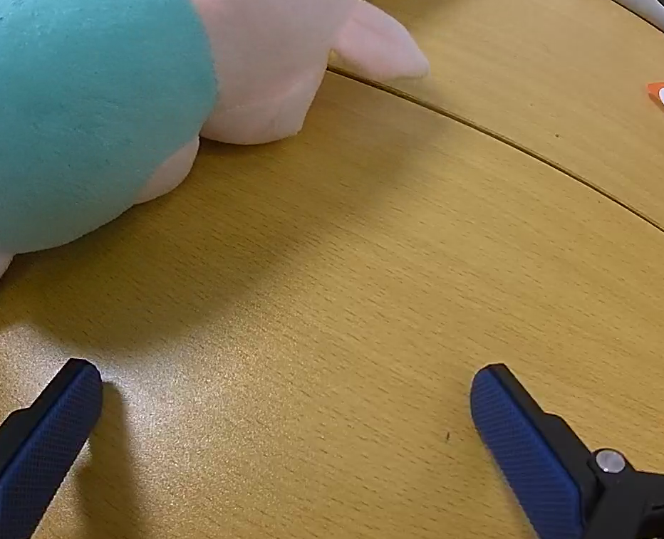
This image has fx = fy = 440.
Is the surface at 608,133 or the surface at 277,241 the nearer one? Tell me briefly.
The closer one is the surface at 277,241.
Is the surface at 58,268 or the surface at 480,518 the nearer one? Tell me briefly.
The closer one is the surface at 480,518.
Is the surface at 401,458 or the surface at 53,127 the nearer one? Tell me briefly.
The closer one is the surface at 53,127.
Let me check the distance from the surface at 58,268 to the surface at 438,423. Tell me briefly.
13.0cm or so.
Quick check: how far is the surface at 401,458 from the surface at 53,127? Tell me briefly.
They're about 12.1cm apart.
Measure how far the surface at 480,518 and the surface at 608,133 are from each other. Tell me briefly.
About 20.2cm.
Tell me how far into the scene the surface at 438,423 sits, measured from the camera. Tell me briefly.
The depth is 11.4cm.
